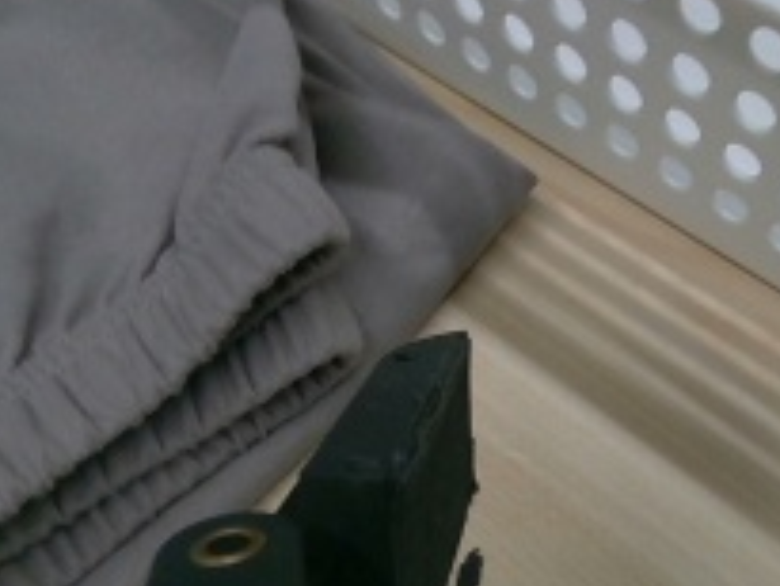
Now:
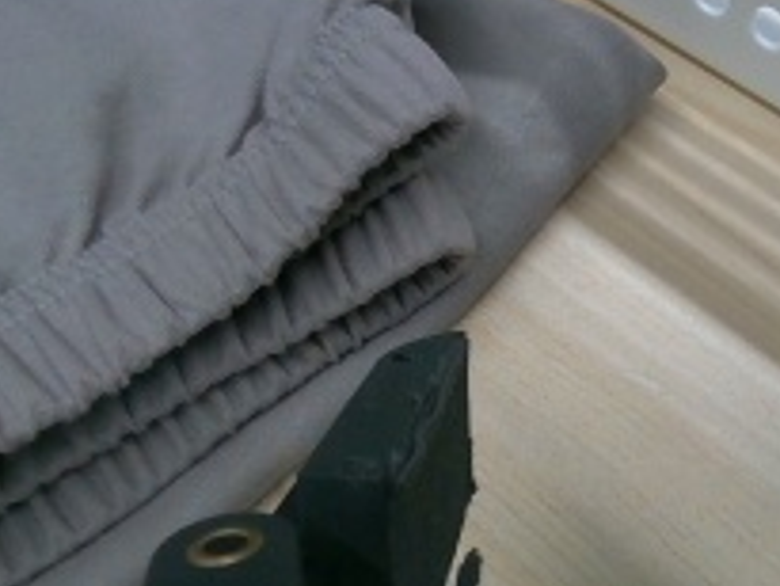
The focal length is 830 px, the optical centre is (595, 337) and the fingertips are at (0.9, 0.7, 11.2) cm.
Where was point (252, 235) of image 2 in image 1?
[160, 351]
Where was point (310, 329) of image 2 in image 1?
[218, 426]
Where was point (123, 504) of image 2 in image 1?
out of view
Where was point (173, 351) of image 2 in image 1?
[94, 456]
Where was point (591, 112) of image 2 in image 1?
[468, 218]
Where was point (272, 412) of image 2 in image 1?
[187, 498]
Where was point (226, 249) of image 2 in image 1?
[138, 364]
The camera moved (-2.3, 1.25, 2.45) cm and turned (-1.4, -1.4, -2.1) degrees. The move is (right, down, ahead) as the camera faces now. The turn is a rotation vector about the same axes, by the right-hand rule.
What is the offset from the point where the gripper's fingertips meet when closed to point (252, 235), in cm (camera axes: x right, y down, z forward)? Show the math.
Same point in image 1: (160, 351)
Lens distortion: small
Without the rotation = (160, 351) rotated by (1.4, 1.4, 2.1) degrees = (186, 315)
Disparity in y = 315 - 235 = 80 px
Pixels from centre = 315 - 337 = -22 px
Depth = (focal length × move down - pixels from centre × move ahead) / disparity = (830 × 1.25 - (-22) × 2.45) / 80 = (1037.5 - (-53.9)) / 80 = 1091.4 / 80 = 13.6 cm
Right of the camera = (x - centre x) × depth / focal length = (252 - 595) × 13.6 / 830 = -5.6 cm
Down from the camera = (y - centre y) × depth / focal length = (235 - 337) × 13.6 / 830 = -1.7 cm
Offset = (right, down, depth) - fingertips = (-5.6, -1.7, 13.6) - (0.9, 0.7, 11.2) = (-6.5, -2.4, 2.4) cm
Is that point where the fingertips would close? no
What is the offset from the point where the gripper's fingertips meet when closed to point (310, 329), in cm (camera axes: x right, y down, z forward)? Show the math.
Same point in image 1: (218, 426)
Lens distortion: small
Without the rotation = (218, 426) rotated by (1.4, 1.4, 2.1) degrees = (240, 391)
Disparity in x = 240 - 310 = -70 px
Pixels from centre = 240 - 595 = -355 px
Depth = (focal length × move right - pixels from centre × move ahead) / disparity = (830 × (-2.3) - (-355) × 2.45) / (-70) = (-1909 - (-869.75)) / (-70) = -1039.25 / (-70) = 14.8 cm
Right of the camera = (x - centre x) × depth / focal length = (310 - 595) × 14.8 / 830 = -5.1 cm
Down from the camera = (y - centre y) × depth / focal length = (329 - 337) × 14.8 / 830 = -0.1 cm
Offset = (right, down, depth) - fingertips = (-5.1, -0.1, 14.8) - (0.9, 0.7, 11.2) = (-6.0, -0.8, 3.6) cm
Is that point where the fingertips would close? no
